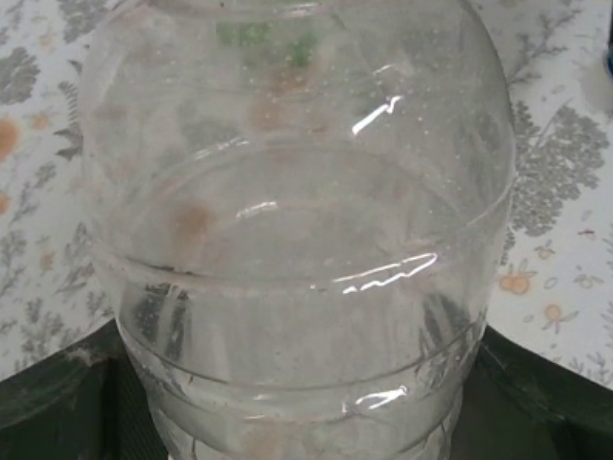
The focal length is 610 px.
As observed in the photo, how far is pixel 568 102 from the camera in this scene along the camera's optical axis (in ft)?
1.291

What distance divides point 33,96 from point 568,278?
0.429 meters

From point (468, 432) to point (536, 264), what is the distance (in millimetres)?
280

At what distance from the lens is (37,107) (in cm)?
49.1

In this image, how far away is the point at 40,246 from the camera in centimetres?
44.7

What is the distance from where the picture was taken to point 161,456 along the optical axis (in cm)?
11.7

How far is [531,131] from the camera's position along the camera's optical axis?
0.393 m

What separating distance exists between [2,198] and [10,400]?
0.441 m

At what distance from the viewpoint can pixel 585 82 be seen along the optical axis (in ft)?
1.298

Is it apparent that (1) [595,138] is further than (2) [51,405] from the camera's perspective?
Yes

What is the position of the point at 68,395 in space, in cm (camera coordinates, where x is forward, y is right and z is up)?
(8.1, -3.2, -2.2)

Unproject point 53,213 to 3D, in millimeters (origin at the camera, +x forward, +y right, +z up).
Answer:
(454, -192, 12)

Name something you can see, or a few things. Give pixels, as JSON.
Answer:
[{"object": "bottle", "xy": [298, 212]}]

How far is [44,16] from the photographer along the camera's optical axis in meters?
0.523

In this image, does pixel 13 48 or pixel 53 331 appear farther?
pixel 13 48

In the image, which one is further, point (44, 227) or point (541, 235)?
point (44, 227)

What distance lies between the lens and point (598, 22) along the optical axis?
0.407 m

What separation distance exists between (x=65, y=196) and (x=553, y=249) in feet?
1.137
